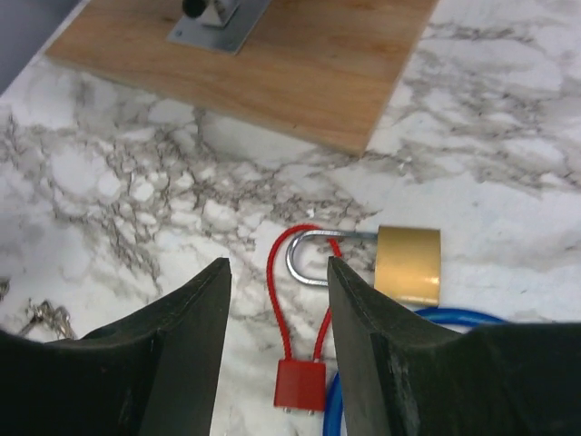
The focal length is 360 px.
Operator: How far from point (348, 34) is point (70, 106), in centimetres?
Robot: 33.7 centimetres
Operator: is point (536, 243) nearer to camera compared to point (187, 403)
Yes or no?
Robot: no
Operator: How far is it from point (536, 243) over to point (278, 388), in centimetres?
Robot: 21.1 centimetres
